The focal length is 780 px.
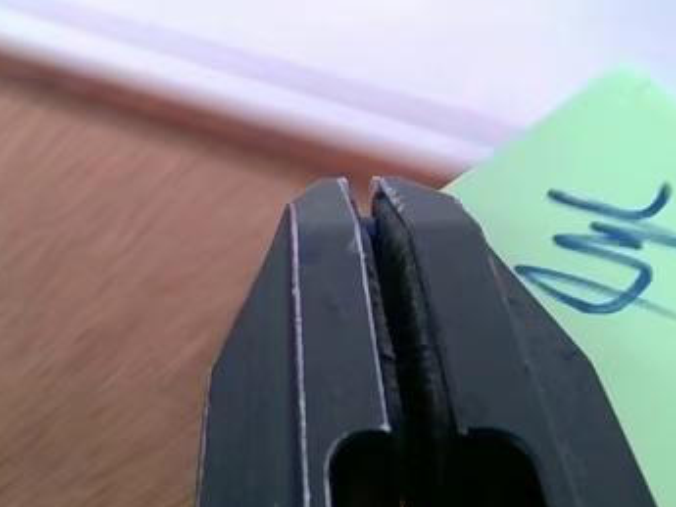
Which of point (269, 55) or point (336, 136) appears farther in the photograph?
point (269, 55)

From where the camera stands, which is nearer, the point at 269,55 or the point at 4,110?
the point at 4,110

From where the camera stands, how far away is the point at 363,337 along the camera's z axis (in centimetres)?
6.6

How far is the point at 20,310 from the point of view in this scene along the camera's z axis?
6.74 inches

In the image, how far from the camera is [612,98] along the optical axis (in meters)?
0.13

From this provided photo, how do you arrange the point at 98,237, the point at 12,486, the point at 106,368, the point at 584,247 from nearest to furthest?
the point at 584,247 < the point at 12,486 < the point at 106,368 < the point at 98,237

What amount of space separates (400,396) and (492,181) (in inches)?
2.31

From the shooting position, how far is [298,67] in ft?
0.88

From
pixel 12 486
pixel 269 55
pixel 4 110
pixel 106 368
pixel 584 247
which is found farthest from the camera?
pixel 269 55

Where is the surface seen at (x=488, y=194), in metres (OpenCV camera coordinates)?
(0.022, -0.009, 0.117)

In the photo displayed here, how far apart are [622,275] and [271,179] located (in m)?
0.12

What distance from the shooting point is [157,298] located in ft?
0.58

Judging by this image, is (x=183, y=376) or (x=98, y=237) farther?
(x=98, y=237)

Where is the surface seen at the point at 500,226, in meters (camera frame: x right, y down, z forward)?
(0.023, -0.004, 0.114)

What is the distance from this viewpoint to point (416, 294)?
0.07m

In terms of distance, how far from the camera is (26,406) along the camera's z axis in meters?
0.15

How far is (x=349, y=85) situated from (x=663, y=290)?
0.554 ft

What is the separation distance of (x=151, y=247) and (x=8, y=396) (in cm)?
5.1

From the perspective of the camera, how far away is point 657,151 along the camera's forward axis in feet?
0.40

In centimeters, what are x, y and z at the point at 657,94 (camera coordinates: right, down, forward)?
(5.3, -2.7, 13.1)

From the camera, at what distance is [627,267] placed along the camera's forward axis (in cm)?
11.2
